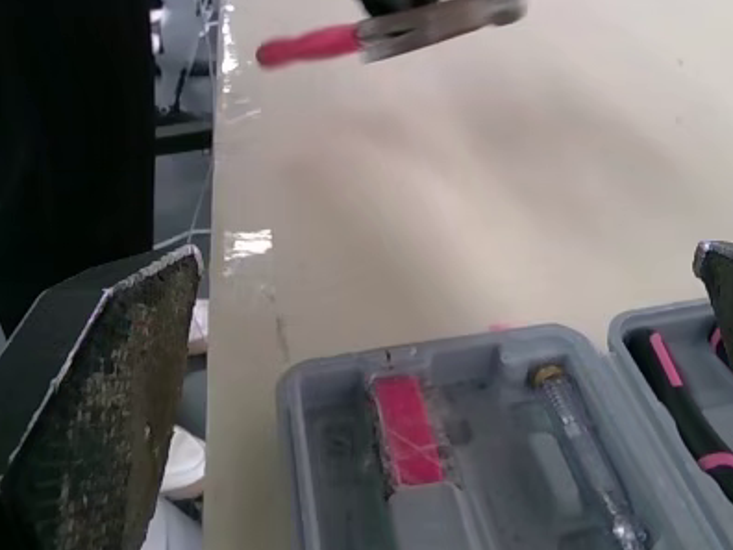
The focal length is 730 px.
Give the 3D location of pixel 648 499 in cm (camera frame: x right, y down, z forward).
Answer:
(8.9, 7.0, 22.6)

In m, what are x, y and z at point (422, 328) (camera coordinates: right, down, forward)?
(0.024, 0.023, 0.309)

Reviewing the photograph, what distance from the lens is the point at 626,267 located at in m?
0.330

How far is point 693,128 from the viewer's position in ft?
1.379

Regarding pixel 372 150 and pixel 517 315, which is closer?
pixel 517 315

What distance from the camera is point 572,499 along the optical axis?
0.776 feet

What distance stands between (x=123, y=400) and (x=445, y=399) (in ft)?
0.687

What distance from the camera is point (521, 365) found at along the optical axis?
272 millimetres

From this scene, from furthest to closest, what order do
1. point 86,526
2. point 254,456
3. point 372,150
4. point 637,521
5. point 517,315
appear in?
point 372,150
point 517,315
point 254,456
point 637,521
point 86,526

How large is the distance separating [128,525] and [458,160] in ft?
1.148

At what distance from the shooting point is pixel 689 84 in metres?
0.466

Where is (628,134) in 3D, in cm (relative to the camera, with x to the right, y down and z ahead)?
(15.6, -8.4, 41.9)

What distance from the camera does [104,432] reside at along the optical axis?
0.070 metres

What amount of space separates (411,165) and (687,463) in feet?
0.737

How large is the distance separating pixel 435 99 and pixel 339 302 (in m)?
0.194

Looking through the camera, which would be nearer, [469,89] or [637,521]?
[637,521]

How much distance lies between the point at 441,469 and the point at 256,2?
539 millimetres

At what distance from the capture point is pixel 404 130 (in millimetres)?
433

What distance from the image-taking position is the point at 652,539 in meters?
0.219

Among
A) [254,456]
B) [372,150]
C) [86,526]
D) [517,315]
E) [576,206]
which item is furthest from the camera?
[372,150]

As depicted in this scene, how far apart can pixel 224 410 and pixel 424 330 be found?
0.290 feet

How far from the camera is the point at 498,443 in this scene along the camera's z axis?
0.846 ft

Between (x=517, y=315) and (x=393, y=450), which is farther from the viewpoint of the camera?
(x=517, y=315)
